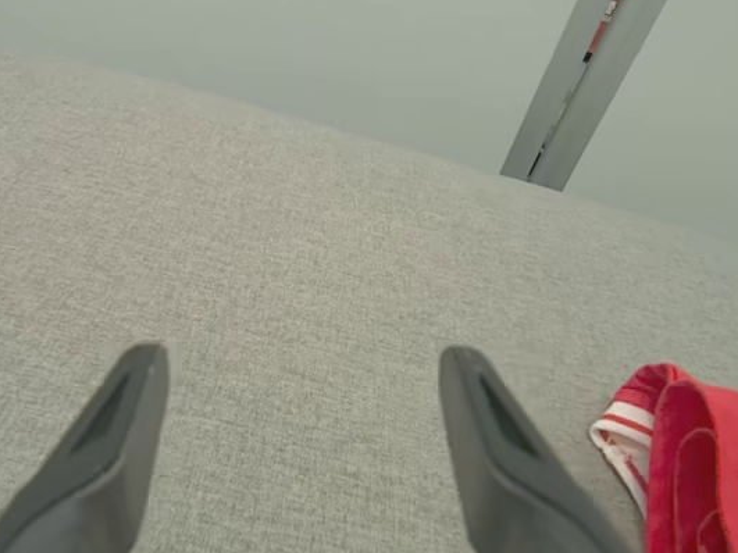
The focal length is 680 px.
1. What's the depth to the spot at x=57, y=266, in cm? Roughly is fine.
Depth: 24 cm.
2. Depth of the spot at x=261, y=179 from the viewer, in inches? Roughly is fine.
It's about 14 in away.
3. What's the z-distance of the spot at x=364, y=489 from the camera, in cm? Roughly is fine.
Somewhere near 20 cm.
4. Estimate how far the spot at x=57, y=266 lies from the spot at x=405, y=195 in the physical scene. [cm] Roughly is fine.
It's about 19 cm.
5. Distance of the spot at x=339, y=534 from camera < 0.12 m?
no
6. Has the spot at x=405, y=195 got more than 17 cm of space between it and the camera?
yes
